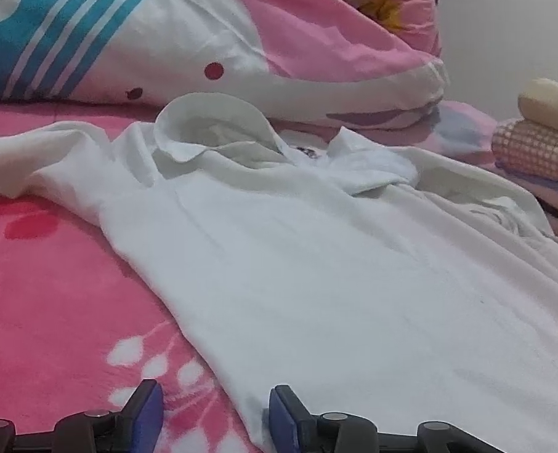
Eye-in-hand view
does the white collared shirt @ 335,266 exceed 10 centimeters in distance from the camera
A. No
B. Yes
B
